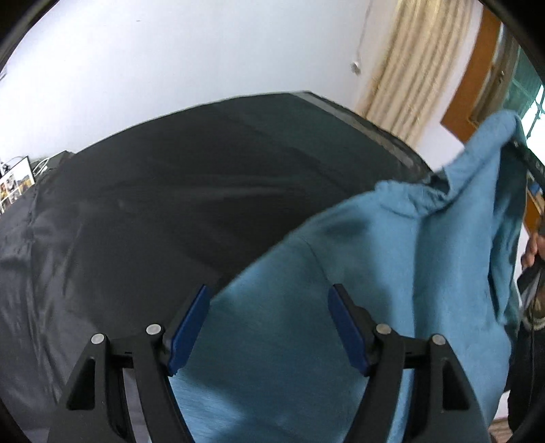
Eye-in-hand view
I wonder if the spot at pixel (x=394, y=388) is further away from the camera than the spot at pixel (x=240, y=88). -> No
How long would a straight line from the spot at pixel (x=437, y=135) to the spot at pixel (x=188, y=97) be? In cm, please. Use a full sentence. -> Measured in 3D, the distance from the spot at pixel (x=437, y=135) to the spot at pixel (x=188, y=97) is 112.0 centimeters.
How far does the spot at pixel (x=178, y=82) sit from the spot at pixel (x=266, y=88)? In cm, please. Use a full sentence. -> The segment joining the spot at pixel (x=266, y=88) and the spot at pixel (x=178, y=82) has a length of 34.1 centimeters.
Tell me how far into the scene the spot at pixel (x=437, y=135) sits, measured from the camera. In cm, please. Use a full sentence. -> As far as I can tell, the spot at pixel (x=437, y=135) is 69.5 centimeters from the camera.
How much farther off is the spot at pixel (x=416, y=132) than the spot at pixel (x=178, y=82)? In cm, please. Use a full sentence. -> The distance from the camera to the spot at pixel (x=416, y=132) exceeds that to the spot at pixel (x=178, y=82) by 18.4 centimeters.
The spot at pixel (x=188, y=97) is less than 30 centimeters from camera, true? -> No
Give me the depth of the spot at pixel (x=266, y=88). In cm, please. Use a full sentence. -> Along the camera's viewing axis, the spot at pixel (x=266, y=88) is 68.9 centimeters out.
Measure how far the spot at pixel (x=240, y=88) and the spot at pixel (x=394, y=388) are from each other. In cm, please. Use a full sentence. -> The spot at pixel (x=394, y=388) lies at a distance from the spot at pixel (x=240, y=88) of about 85.9 centimeters.
